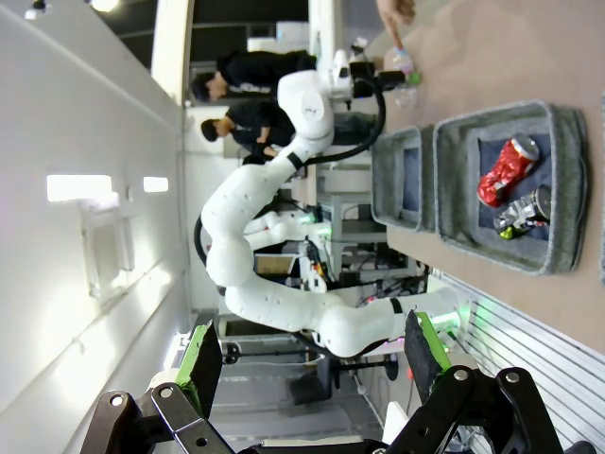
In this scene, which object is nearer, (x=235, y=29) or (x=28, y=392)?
(x=28, y=392)

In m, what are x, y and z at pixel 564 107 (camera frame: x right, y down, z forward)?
(0.345, -0.166, 0.334)

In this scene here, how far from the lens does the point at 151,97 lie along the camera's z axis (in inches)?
154.25

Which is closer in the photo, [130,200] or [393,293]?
[393,293]

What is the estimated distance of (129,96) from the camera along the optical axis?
3.114m

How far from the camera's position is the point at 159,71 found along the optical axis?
16.328ft

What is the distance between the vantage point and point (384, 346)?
2759 millimetres

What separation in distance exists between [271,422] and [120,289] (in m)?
2.357

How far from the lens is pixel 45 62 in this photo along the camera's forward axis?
161.0 cm

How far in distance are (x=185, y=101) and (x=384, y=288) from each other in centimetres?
455.2

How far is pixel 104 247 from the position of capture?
2608mm

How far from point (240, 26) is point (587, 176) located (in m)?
6.399

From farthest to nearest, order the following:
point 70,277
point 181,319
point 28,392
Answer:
point 181,319
point 70,277
point 28,392

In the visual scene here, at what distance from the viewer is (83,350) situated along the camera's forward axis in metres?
2.053

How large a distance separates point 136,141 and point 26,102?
2034mm

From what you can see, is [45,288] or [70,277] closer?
[45,288]

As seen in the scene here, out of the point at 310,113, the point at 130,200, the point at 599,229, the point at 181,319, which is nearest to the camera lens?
the point at 599,229

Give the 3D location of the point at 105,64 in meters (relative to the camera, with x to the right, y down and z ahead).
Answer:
(-1.779, -1.546, 2.531)

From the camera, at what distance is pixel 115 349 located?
2.584 m

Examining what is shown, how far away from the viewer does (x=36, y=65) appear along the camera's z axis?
4.950 ft

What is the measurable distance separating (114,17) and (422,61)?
6.198 metres

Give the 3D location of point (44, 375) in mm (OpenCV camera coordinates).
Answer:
(-1518, 834, 1524)

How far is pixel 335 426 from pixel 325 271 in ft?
7.870
